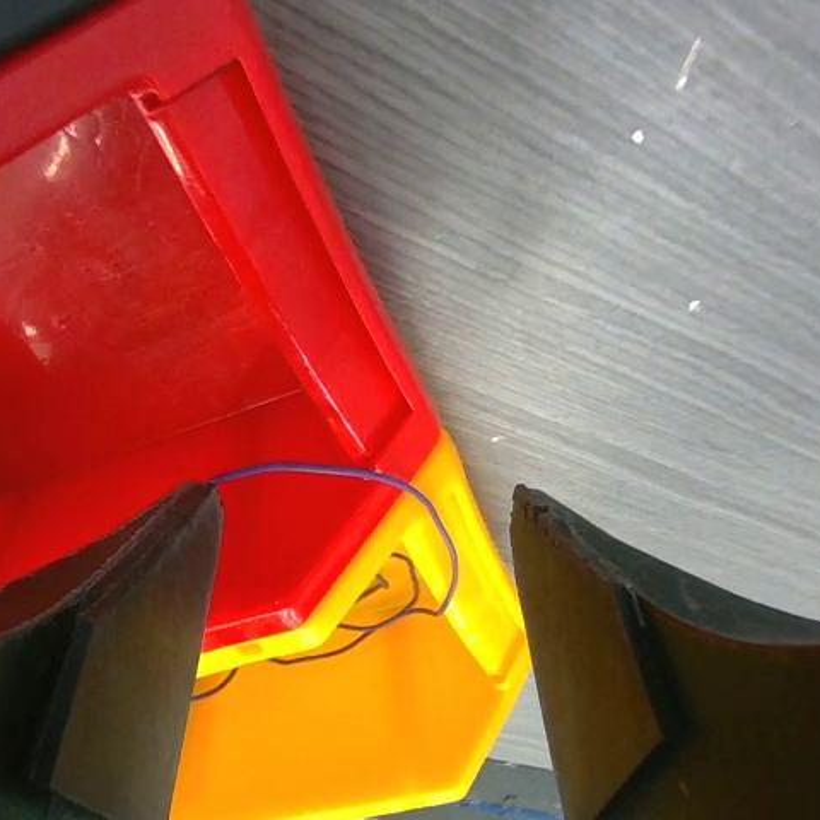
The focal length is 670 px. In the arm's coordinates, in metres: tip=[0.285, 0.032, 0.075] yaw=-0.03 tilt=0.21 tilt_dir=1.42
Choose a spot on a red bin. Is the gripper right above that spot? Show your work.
Red bin: at (101, 294)
Where the gripper would land: (362, 447)
Error right in the image ≈ -0.071 m
Error up in the image ≈ 0.019 m
Image right, in the arm's axes = (cos(yaw), sin(yaw)) = (cos(-0.03), sin(-0.03)) = (1.000, -0.030)
Image up, in the arm's axes = (-sin(yaw), cos(yaw)) = (0.030, 1.000)
Move = error right * image right + error up * image up = -0.071 * (1.000, -0.030) + 0.019 * (0.030, 1.000) = (-0.070, 0.021) m
Goal = tip + move = (0.285, 0.032) + (-0.070, 0.021) = (0.215, 0.053) m
Length of the move = sqrt((-0.070)^2 + 0.021^2) = 0.073 m
Lined up (within 0.02 m)? 0.073 >= 0.02, so no
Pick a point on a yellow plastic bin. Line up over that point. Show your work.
Yellow plastic bin: at (383, 726)
Where the gripper would land: (362, 447)
Error right in the image ≈ 0.007 m
Error up in the image ≈ -0.142 m
Image right, in the arm's axes = (cos(yaw), sin(yaw)) = (cos(-0.03), sin(-0.03)) = (1.000, -0.030)
Image up, in the arm's axes = (-sin(yaw), cos(yaw)) = (0.030, 1.000)
Move = error right * image right + error up * image up = 0.007 * (1.000, -0.030) + (-0.142) * (0.030, 1.000) = (0.003, -0.142) m
Goal = tip + move = (0.285, 0.032) + (0.003, -0.142) = (0.288, -0.110) m
Length of the move = sqrt(0.003^2 + (-0.142)^2) = 0.142 m
Lined up already (within 0.02 m)? 0.142 >= 0.02, so no
